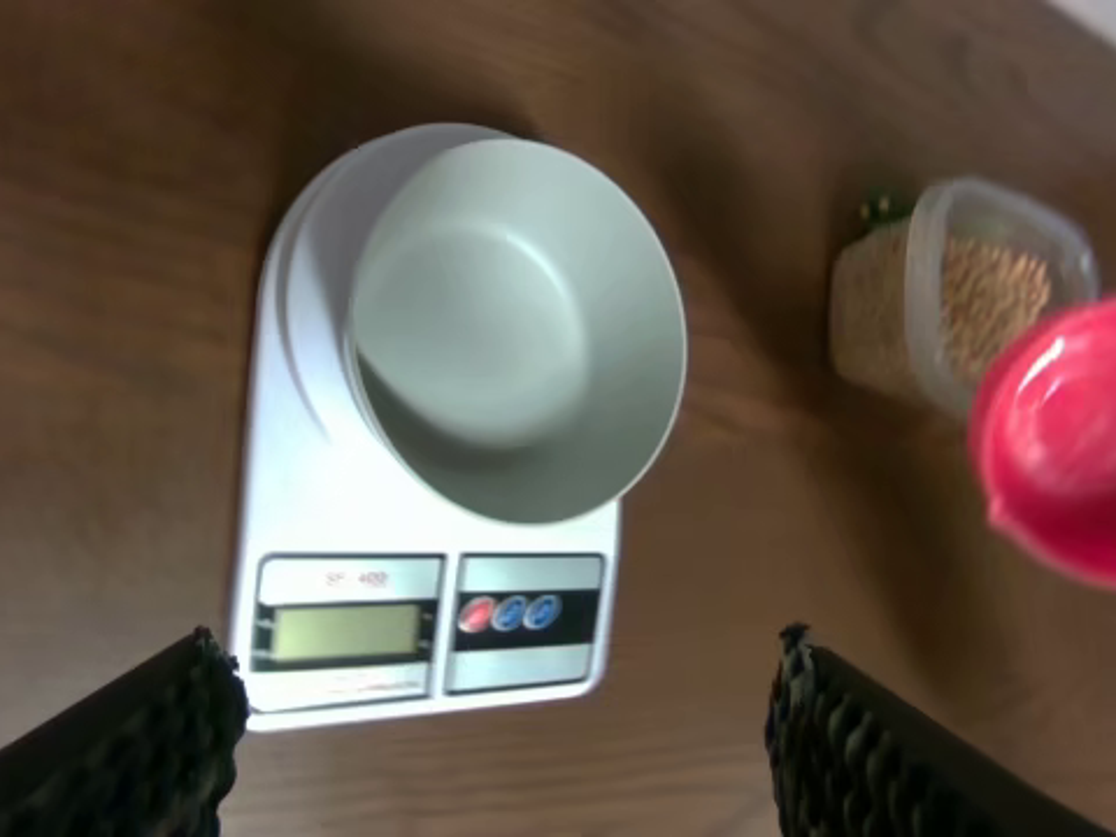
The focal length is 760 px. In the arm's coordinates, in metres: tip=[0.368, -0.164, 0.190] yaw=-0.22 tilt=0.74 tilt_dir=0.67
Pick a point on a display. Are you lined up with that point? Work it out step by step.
Display: at (317, 631)
Going straight down, the gripper lands at: (239, 565)
Error right in the image ≈ 0.028 m
Error up in the image ≈ -0.023 m
Image right, in the arm's axes = (cos(yaw), sin(yaw)) = (cos(-0.22), sin(-0.22)) = (0.976, -0.218)
Image up, in the arm's axes = (-sin(yaw), cos(yaw)) = (0.218, 0.976)
Move = error right · image right + error up · image up = 0.028 · (0.976, -0.218) + (-0.023) · (0.218, 0.976) = (0.022, -0.029) m
New position = tip + move = (0.368, -0.164) + (0.022, -0.029) = (0.390, -0.193) m
Distance to move = √(0.022² + (-0.029)²) = 0.036 m
Lined up (within 0.02 m)? 0.036 ≥ 0.02, so no
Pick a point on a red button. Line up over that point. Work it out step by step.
Red button: at (473, 619)
Going straight down, the gripper lands at: (239, 565)
Error right in the image ≈ 0.088 m
Error up in the image ≈ -0.024 m
Image right, in the arm's axes = (cos(yaw), sin(yaw)) = (cos(-0.22), sin(-0.22)) = (0.976, -0.218)
Image up, in the arm's axes = (-sin(yaw), cos(yaw)) = (0.218, 0.976)
Move = error right · image right + error up · image up = 0.088 · (0.976, -0.218) + (-0.024) · (0.218, 0.976) = (0.081, -0.043) m
New position = tip + move = (0.368, -0.164) + (0.081, -0.043) = (0.449, -0.207) m
Distance to move = √(0.081² + (-0.043)²) = 0.092 m
Lined up before moving (within 0.02 m)? 0.092 ≥ 0.02, so no
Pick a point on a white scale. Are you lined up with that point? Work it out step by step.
White scale: at (421, 607)
Going straight down, the gripper lands at: (239, 565)
Error right in the image ≈ 0.067 m
Error up in the image ≈ -0.018 m
Image right, in the arm's axes = (cos(yaw), sin(yaw)) = (cos(-0.22), sin(-0.22)) = (0.976, -0.218)
Image up, in the arm's axes = (-sin(yaw), cos(yaw)) = (0.218, 0.976)
Move = error right · image right + error up · image up = 0.067 · (0.976, -0.218) + (-0.018) · (0.218, 0.976) = (0.061, -0.032) m
New position = tip + move = (0.368, -0.164) + (0.061, -0.032) = (0.429, -0.196) m
Distance to move = √(0.061² + (-0.032)²) = 0.069 m
Lined up (within 0.02 m)? 0.069 ≥ 0.02, so no
